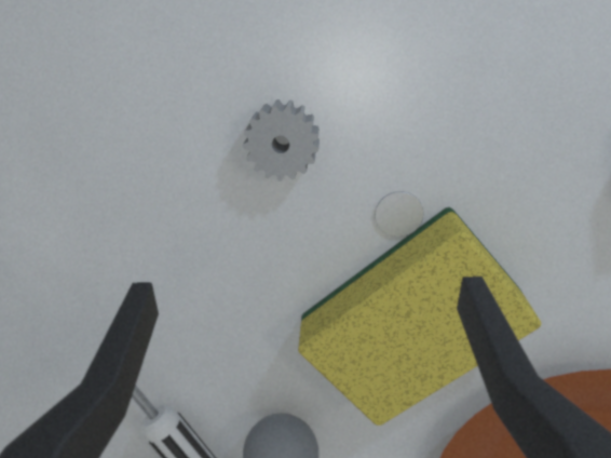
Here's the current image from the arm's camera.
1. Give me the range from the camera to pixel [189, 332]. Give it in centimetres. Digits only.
29.7
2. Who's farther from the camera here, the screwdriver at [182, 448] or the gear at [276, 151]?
screwdriver
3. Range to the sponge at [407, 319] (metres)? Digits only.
0.248
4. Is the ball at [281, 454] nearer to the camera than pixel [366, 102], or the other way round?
pixel [366, 102]
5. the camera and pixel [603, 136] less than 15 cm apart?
No
